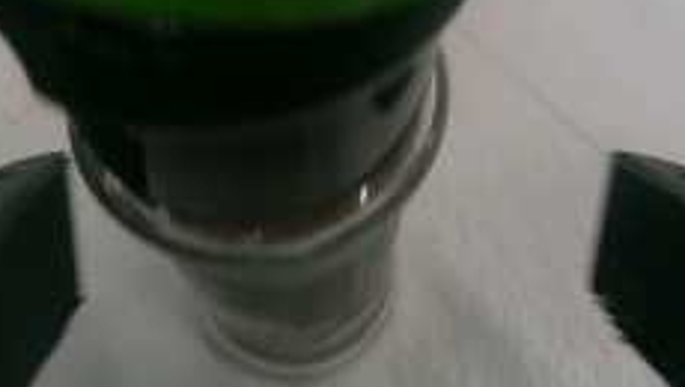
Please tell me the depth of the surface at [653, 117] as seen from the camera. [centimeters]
16.0
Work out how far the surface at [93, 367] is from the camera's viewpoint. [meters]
0.135
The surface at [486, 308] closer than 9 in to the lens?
Yes
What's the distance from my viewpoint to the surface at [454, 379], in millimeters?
135
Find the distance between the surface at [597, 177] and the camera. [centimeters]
15.3
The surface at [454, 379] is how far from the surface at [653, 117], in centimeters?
7.9
